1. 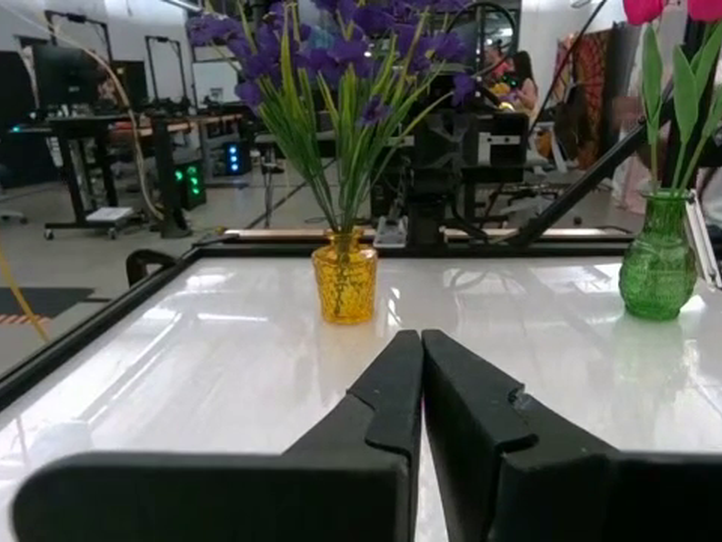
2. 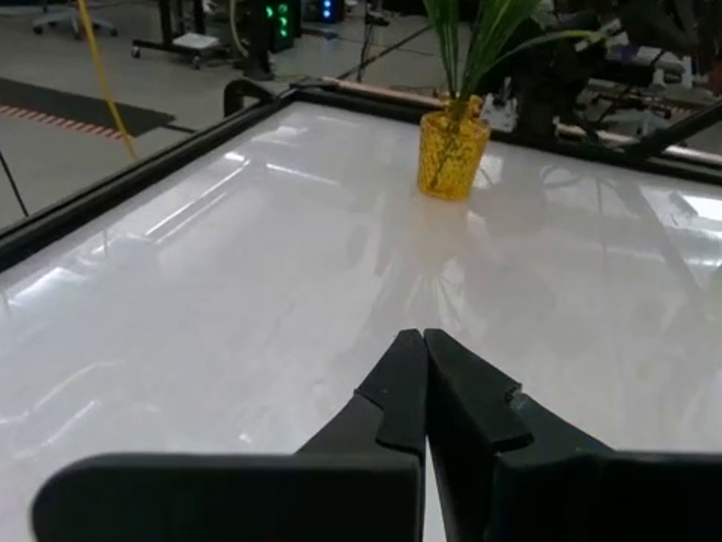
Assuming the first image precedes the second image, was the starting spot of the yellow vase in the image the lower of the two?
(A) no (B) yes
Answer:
B
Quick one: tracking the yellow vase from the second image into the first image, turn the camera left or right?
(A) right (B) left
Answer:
B
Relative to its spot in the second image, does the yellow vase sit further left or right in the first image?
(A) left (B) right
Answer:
A
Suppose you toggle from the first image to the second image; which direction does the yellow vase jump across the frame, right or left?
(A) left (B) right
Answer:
B
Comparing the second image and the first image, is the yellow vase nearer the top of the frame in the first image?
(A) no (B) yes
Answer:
A
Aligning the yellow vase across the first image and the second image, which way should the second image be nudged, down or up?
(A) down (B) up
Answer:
A
